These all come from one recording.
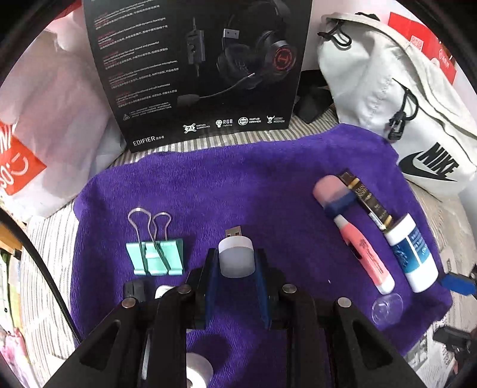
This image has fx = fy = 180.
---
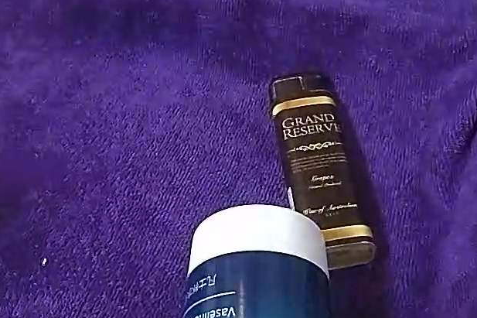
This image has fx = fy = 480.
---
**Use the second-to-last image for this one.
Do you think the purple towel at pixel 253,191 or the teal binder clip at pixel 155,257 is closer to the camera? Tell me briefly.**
The teal binder clip is closer to the camera.

